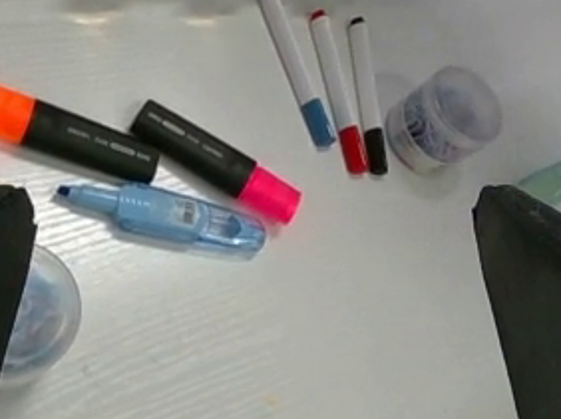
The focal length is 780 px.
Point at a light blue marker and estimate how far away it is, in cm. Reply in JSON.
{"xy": [162, 217], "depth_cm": 41.1}
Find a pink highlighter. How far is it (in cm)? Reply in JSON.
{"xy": [217, 159], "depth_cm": 44.1}
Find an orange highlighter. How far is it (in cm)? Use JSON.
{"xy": [54, 130], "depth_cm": 40.1}
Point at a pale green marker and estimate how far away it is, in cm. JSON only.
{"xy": [556, 179], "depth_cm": 58.4}
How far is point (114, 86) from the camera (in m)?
0.448
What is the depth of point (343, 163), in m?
0.505
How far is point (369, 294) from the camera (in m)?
0.468
